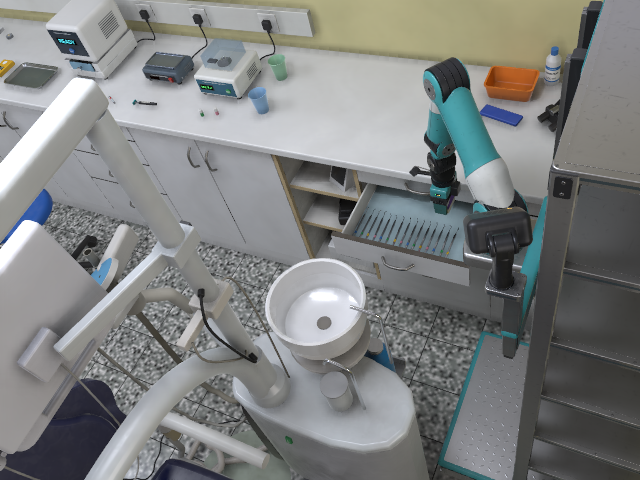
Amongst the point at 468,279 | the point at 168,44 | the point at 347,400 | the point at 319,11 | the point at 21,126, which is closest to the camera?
the point at 347,400

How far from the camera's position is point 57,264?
1.137m

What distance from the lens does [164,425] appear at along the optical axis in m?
1.865

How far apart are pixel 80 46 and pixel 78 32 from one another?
7.1cm

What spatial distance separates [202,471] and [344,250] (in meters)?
0.859

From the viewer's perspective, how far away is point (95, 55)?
103.62 inches

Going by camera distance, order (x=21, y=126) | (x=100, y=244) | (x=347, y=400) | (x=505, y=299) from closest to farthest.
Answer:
(x=505, y=299)
(x=347, y=400)
(x=21, y=126)
(x=100, y=244)

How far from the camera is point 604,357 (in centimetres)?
117.7

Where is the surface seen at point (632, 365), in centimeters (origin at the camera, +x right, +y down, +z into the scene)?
(59.4, 23.9, 115.7)

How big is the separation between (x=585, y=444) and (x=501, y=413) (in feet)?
2.008

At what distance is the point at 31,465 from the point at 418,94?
172.4 cm

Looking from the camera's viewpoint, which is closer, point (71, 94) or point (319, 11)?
point (71, 94)

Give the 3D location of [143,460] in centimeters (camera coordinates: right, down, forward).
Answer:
(-72.6, 90.7, 250.5)

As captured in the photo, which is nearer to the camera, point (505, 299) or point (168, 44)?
point (505, 299)

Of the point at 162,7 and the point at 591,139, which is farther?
the point at 162,7

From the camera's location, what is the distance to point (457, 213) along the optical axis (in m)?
2.122

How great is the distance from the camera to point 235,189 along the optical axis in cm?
260.3

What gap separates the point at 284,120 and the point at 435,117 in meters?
0.870

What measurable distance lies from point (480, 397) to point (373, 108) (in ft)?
3.706

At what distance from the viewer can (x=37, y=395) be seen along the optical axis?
116.3cm

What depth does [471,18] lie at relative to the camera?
6.966ft

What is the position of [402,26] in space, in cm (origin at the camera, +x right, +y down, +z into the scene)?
(30.8, -79.7, 227.2)

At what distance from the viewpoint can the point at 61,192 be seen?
3.452m
